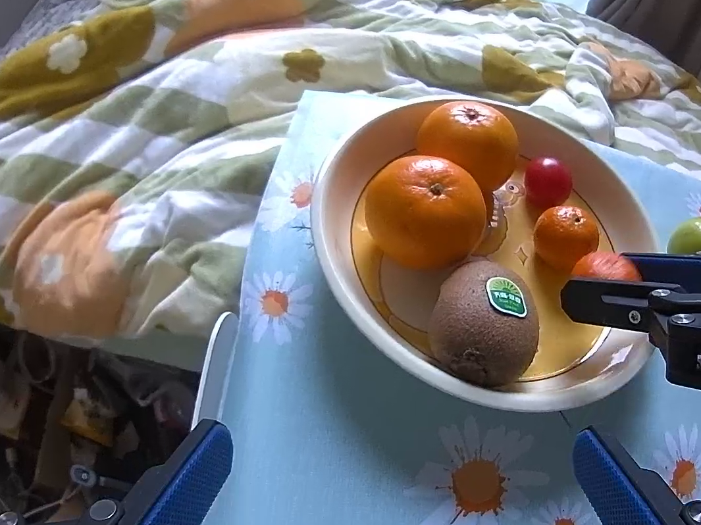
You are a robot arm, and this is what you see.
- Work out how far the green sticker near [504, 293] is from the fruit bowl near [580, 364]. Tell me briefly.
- Estimated: 3 in.
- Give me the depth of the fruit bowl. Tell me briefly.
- 8 in or so.
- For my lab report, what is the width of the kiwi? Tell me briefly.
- Looks like 2 in.
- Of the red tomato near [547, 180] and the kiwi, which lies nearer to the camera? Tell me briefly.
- Should be the kiwi.
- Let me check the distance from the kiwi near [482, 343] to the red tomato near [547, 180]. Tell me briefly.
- Around 5 in, point to point.
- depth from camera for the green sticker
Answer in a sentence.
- I'd estimate 6 in.
